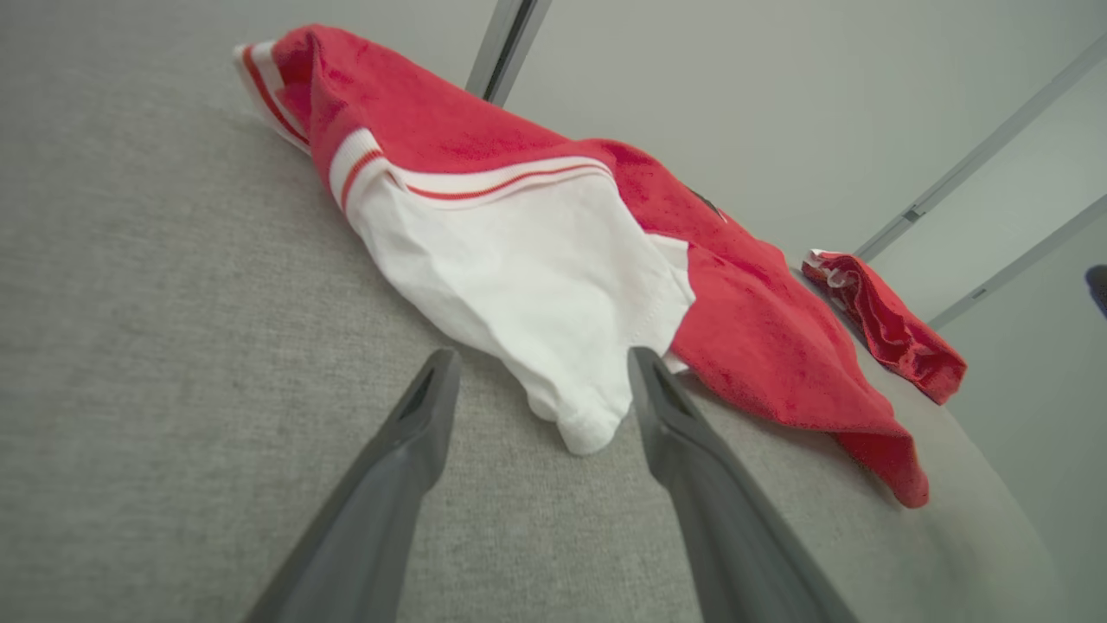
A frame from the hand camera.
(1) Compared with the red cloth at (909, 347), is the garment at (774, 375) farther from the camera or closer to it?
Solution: closer
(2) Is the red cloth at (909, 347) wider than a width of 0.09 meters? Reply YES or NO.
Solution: NO.
